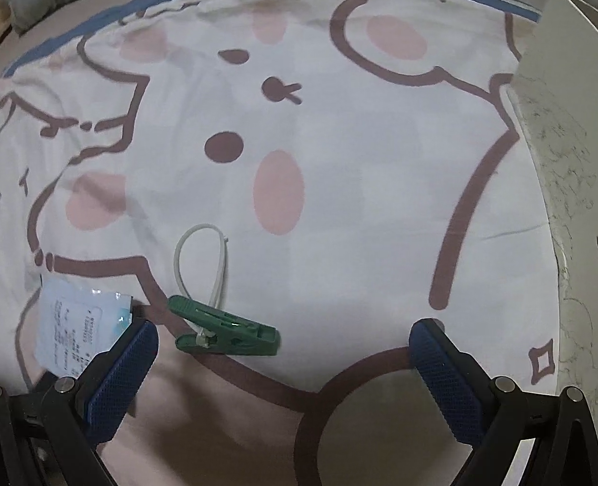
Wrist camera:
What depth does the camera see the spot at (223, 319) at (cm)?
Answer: Its depth is about 12.7 cm.
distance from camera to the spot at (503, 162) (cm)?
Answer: Looks like 14.9 cm.
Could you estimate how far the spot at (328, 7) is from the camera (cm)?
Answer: 17.5 cm from the camera.
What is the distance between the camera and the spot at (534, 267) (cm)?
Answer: That's 13.0 cm.
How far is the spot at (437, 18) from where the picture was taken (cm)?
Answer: Close to 18.5 cm.
